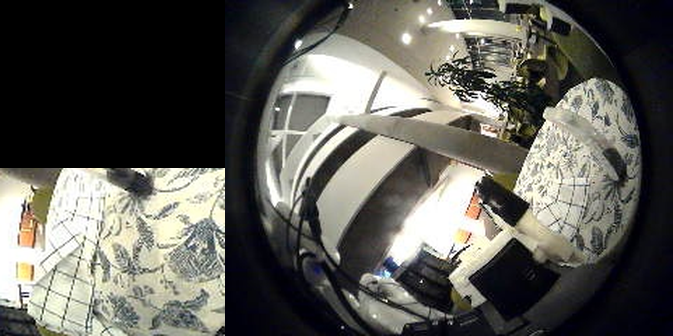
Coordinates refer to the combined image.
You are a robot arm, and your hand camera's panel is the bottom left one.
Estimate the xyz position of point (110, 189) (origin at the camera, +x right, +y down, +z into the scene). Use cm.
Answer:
(-0.6, -14.4, 26.7)

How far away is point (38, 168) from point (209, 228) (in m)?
1.938

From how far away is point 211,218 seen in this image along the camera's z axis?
4.99 inches

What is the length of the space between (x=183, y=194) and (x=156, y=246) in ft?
0.300

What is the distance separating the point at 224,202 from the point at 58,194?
71.3cm

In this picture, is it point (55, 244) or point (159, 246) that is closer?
point (159, 246)

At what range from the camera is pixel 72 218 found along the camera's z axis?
36.0 centimetres

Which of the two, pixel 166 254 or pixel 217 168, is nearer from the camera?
pixel 217 168

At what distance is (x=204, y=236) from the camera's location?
13.8 cm

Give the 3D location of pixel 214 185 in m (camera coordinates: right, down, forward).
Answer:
(0.135, -0.069, 0.110)

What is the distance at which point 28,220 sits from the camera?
513.3cm

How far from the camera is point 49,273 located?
0.335 metres

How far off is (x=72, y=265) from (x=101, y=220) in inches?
6.08

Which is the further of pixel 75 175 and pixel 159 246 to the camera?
pixel 75 175

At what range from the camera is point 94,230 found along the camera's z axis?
0.321 metres

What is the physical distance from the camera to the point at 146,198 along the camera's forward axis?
7.70 inches

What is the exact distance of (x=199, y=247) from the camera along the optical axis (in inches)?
5.76
